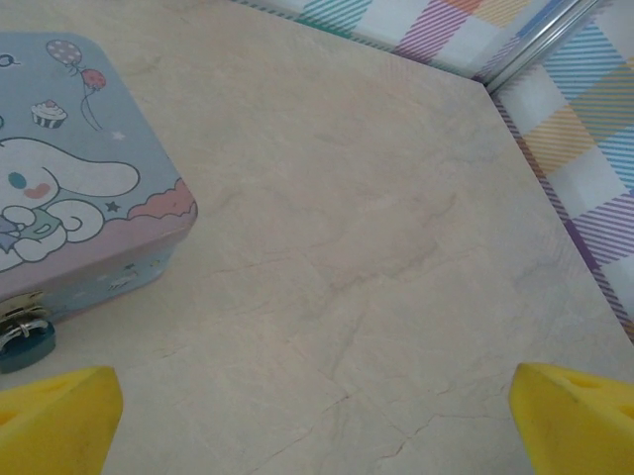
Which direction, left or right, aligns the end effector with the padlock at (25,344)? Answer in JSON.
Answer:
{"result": "left"}
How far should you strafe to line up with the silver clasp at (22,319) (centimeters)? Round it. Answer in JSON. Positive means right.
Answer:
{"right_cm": -12}
